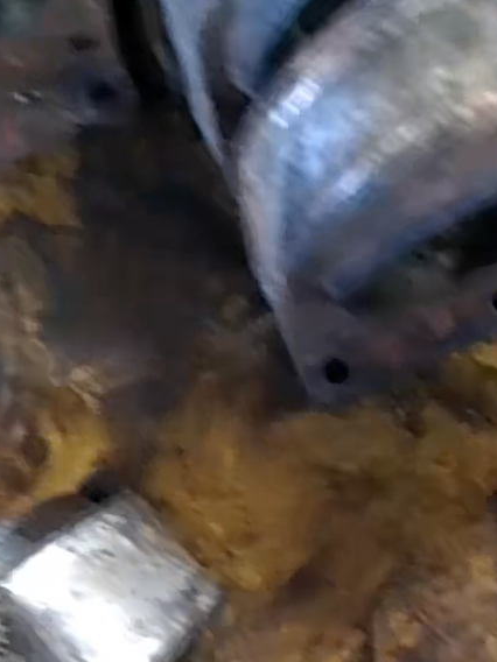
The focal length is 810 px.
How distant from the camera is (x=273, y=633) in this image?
2.101ft

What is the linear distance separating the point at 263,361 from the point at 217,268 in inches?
3.41

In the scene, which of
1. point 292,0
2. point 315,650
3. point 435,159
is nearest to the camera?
point 435,159

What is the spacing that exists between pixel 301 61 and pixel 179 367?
306 mm

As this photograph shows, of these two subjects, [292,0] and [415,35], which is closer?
[415,35]

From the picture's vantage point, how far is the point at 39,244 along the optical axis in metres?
0.722

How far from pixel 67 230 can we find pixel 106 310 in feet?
0.255

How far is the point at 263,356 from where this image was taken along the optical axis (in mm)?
695

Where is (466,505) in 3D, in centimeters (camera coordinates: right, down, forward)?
(18.2, 14.6, 66.9)

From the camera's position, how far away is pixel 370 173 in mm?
417

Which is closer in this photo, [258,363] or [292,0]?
[292,0]

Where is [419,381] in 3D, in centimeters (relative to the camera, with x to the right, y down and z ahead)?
(14.2, 4.5, 68.9)

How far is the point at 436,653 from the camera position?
0.640 meters

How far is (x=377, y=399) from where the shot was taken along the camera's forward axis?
68.7 cm

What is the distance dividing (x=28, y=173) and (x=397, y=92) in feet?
1.335

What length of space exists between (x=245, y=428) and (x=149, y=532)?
0.872 feet

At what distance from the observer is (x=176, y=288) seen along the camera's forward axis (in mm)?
700

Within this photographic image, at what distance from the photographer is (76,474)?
66.7cm

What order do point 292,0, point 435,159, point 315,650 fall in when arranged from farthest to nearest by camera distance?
1. point 315,650
2. point 292,0
3. point 435,159

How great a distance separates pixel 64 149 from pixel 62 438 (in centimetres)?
24.3

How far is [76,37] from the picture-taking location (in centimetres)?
71.2

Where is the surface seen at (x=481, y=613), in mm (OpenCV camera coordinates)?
(194, 233, 644)

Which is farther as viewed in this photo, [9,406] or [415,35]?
[9,406]
